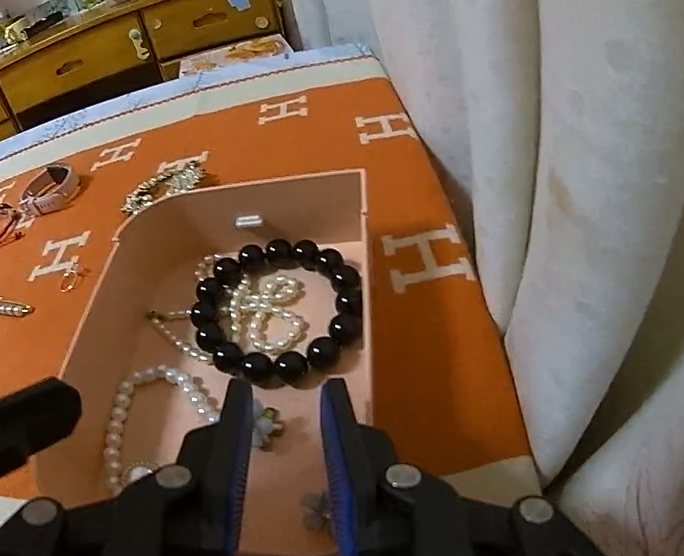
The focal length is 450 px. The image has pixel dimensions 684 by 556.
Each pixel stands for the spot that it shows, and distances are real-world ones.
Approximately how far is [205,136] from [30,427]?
0.34 metres

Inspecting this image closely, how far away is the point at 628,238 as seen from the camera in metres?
0.08

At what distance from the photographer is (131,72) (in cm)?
100.3

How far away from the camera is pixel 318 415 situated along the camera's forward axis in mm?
182

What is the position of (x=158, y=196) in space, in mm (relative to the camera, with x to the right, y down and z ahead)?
(-140, -64, 318)

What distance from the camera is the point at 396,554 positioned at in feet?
0.22

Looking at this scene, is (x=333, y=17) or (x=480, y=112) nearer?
(x=480, y=112)

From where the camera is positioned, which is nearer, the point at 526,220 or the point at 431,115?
the point at 526,220

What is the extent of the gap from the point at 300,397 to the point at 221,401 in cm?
3.6

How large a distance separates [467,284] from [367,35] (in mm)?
449

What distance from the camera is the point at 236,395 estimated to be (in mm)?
107

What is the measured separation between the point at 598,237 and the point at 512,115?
7.5 cm

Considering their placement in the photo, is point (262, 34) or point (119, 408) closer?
point (119, 408)

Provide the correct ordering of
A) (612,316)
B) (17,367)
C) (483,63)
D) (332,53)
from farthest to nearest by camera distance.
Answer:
1. (332,53)
2. (17,367)
3. (483,63)
4. (612,316)

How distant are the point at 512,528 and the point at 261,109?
40.5 cm

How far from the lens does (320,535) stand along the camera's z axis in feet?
0.48

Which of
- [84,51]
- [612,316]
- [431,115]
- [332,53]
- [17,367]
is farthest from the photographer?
[84,51]

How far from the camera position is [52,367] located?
0.21 metres

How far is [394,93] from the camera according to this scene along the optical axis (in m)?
0.39

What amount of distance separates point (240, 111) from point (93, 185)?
157mm

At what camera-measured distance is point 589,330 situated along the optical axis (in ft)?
0.35

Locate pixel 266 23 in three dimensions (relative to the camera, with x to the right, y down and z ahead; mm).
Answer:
(-172, -642, 975)

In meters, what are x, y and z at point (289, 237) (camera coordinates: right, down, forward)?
(-0.029, -0.023, 0.247)
